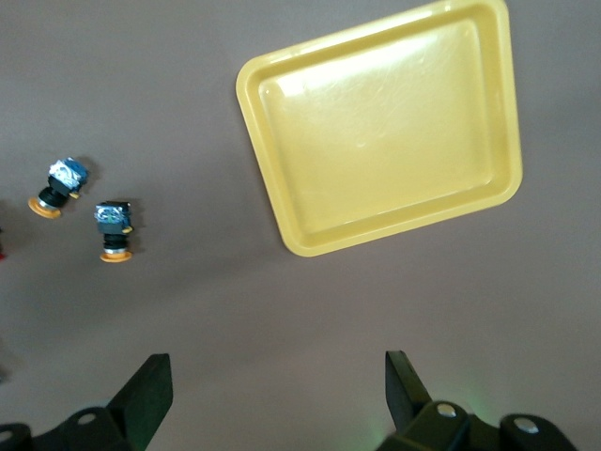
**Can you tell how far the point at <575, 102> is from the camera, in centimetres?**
Its depth is about 48.3 cm.

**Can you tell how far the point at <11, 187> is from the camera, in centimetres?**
Its depth is about 49.1 cm.

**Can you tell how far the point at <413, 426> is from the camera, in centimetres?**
Its depth is about 10.0 cm.

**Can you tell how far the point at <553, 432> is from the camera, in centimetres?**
Its depth is about 9.3 cm.

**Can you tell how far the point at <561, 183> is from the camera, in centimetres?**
Its depth is about 51.6 cm.

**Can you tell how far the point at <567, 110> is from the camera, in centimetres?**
Its depth is about 48.5 cm.

